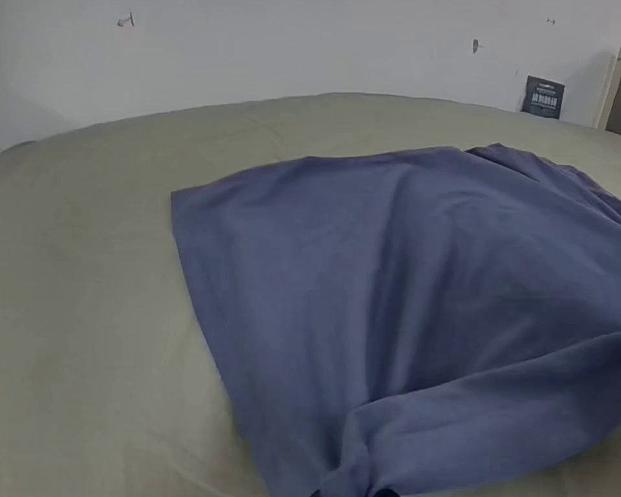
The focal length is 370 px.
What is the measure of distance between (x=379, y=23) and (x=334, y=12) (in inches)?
5.02

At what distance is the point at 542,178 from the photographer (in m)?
0.410

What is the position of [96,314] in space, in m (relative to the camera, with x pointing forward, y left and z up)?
(0.273, 0.179, -0.046)

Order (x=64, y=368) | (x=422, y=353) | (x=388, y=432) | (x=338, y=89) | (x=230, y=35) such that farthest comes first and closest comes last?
(x=338, y=89)
(x=230, y=35)
(x=64, y=368)
(x=422, y=353)
(x=388, y=432)

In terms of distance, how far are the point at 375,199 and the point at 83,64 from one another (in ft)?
3.199

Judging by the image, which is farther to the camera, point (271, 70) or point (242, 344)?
point (271, 70)

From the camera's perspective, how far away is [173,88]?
93.1 cm

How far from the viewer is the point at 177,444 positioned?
184mm

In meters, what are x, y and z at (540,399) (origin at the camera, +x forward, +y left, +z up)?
(0.152, -0.118, -0.073)

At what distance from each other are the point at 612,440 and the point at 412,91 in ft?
3.457

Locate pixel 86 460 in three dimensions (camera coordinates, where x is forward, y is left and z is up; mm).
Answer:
(171, 140, -117)

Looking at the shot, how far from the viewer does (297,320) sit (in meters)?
0.238

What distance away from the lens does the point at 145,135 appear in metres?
0.680

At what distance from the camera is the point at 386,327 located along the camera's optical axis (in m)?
0.223

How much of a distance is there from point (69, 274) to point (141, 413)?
196 mm

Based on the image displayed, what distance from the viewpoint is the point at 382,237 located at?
0.292 meters

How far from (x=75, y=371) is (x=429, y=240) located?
28.5cm

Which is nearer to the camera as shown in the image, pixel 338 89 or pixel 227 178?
pixel 227 178

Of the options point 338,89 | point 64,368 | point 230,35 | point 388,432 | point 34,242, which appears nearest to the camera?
point 388,432

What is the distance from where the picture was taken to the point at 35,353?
0.788 ft

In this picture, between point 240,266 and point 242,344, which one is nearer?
point 242,344

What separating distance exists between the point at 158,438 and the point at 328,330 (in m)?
0.124

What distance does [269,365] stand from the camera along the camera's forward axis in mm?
211
